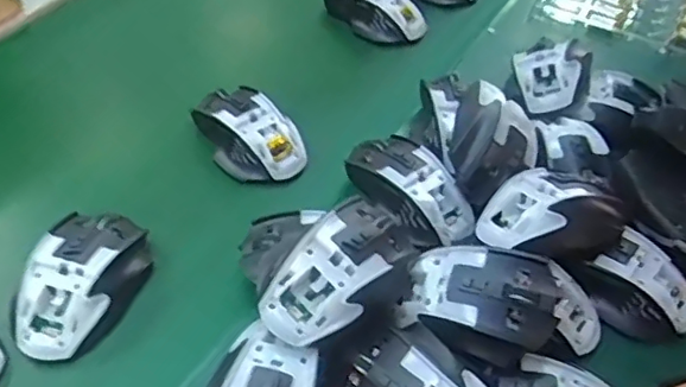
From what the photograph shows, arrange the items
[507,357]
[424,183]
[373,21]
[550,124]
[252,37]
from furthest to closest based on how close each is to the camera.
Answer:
[252,37], [373,21], [550,124], [424,183], [507,357]

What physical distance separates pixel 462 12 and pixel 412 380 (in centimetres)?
51.7

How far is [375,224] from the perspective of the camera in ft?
1.440

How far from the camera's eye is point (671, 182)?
538mm

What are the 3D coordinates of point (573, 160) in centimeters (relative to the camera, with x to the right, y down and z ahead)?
(18.8, -2.7, 54.7)

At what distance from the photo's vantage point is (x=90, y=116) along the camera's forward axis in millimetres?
1305

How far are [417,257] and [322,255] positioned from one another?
7.3 centimetres

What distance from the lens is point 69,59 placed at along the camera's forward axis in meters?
1.231

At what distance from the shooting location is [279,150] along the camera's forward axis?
1.866 ft

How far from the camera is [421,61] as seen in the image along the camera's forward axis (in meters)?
0.743

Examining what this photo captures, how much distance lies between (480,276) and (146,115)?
1116 mm

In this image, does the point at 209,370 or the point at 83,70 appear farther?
the point at 83,70

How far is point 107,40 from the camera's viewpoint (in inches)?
50.23

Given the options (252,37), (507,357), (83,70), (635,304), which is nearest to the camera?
(507,357)

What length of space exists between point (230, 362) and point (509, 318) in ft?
0.574

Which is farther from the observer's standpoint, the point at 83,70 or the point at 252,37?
the point at 252,37

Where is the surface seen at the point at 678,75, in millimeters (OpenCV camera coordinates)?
(363, -128, 728)

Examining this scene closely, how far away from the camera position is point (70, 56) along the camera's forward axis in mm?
1229

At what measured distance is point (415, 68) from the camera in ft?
2.494

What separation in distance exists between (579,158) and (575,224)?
104 millimetres

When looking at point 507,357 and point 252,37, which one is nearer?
point 507,357

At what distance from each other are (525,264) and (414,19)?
383 millimetres

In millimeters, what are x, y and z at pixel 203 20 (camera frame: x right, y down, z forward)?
(-284, -351, 1368)
